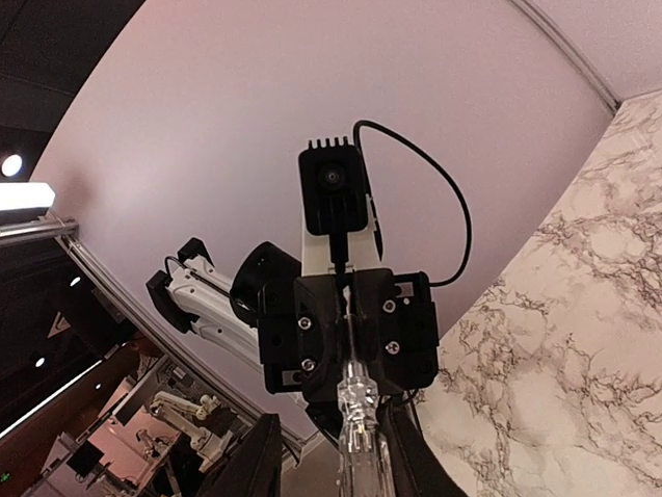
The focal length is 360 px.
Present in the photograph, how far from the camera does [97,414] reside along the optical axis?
12.796 ft

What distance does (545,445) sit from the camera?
25.9 centimetres

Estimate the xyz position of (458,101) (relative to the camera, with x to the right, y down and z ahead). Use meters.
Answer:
(0.242, -0.276, 0.608)

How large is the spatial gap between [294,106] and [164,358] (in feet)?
2.401

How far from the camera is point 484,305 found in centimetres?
54.7

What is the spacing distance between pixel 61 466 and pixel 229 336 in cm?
330.9

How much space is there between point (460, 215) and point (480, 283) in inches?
5.41

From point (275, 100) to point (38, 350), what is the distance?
473.0cm

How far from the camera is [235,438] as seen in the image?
1161 millimetres

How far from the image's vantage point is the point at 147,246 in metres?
0.671

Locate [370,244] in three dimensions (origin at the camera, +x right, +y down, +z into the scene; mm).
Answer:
(23, -2, 209)

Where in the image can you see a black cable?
(469, 223)

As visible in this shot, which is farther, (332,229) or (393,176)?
(393,176)

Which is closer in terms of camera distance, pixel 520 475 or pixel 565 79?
pixel 520 475

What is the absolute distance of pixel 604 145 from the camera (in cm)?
50.2

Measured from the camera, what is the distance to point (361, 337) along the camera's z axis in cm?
11.9

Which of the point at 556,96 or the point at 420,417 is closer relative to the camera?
the point at 420,417

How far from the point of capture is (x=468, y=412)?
394 millimetres
